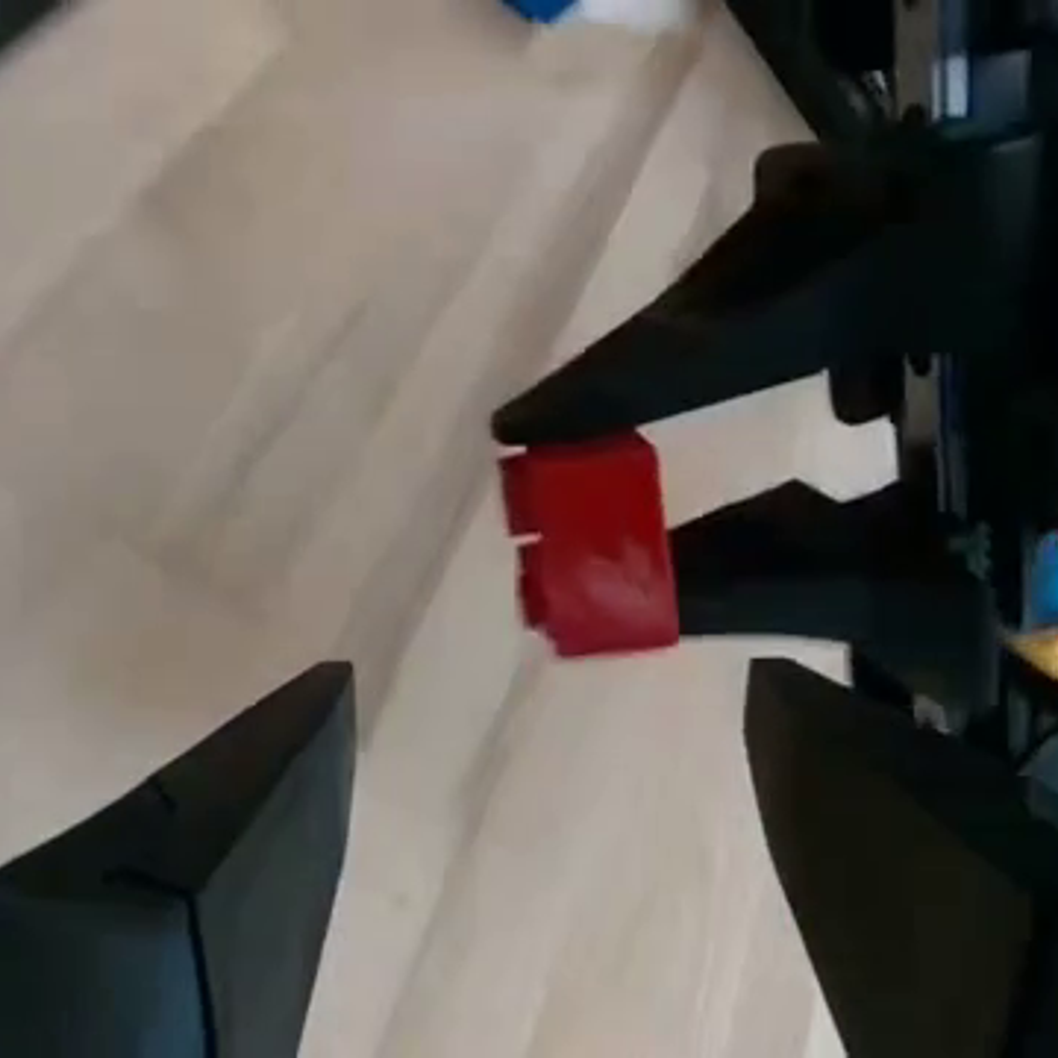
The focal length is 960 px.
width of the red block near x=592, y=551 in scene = 23 mm.
